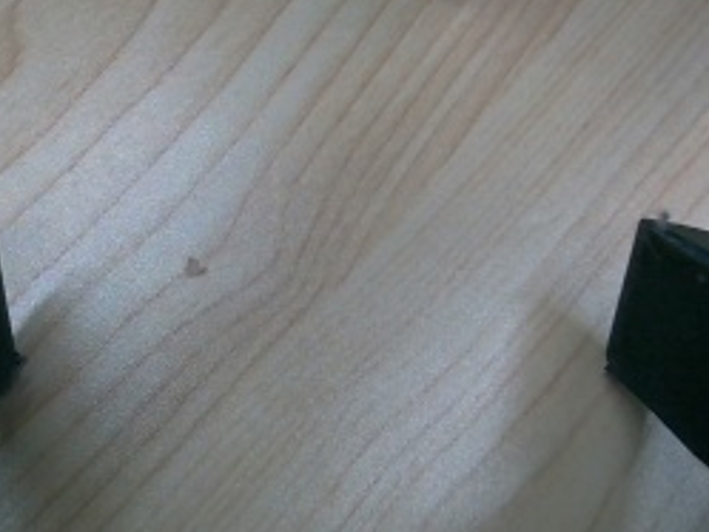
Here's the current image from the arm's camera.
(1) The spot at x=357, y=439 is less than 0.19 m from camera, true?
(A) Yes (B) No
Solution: A
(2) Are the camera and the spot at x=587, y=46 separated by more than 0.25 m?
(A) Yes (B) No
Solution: B
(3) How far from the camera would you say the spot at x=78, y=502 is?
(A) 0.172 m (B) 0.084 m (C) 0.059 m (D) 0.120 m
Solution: B
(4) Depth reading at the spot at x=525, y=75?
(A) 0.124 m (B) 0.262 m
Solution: A
